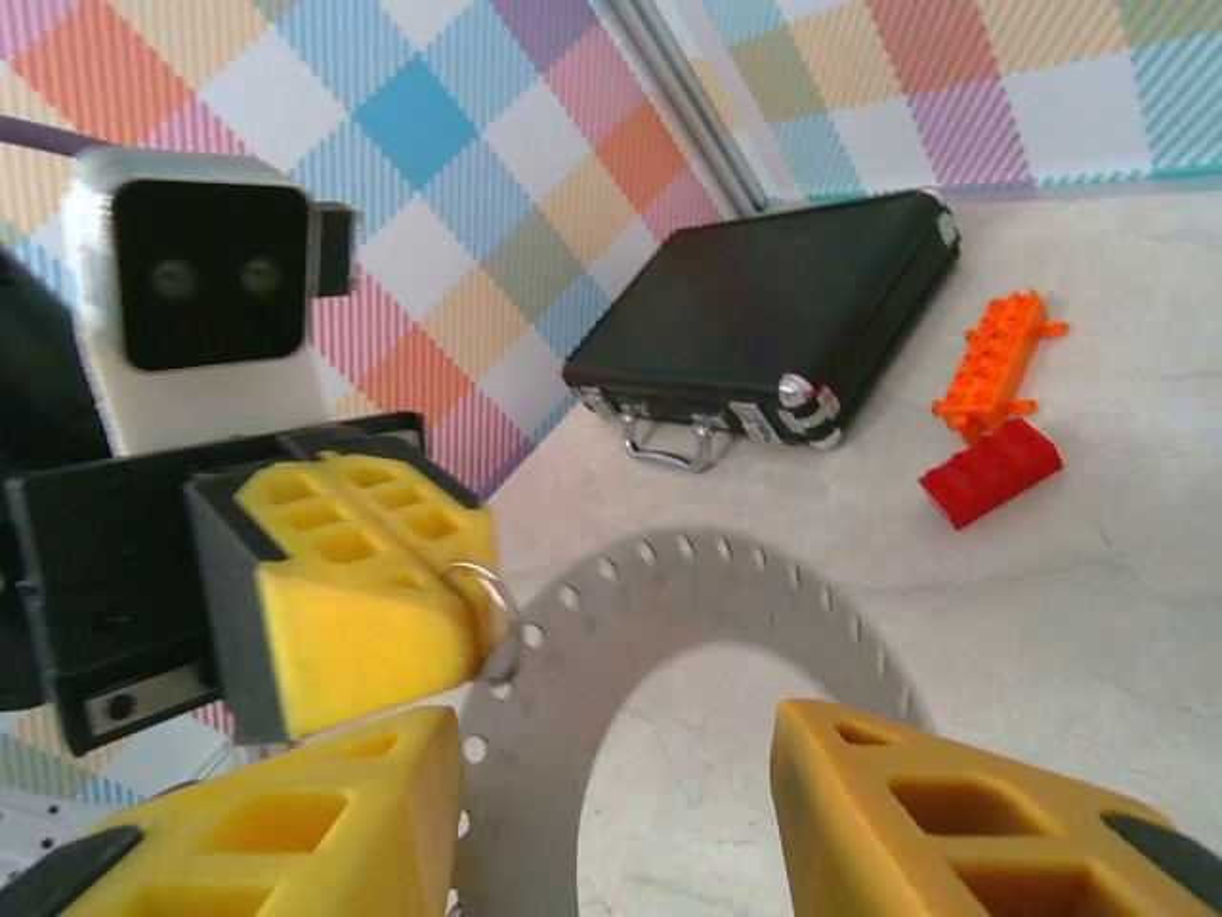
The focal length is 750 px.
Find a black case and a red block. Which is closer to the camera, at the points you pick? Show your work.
Black case: at (757, 329), depth: about 54.2 cm
Red block: at (1016, 457), depth: about 39.5 cm
Depths: 39.5 < 54.2
Closer to the camera: red block
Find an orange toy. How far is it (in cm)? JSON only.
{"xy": [978, 402], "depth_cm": 43.1}
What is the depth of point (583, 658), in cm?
12.9
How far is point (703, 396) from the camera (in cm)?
54.8
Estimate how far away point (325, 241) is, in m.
0.18
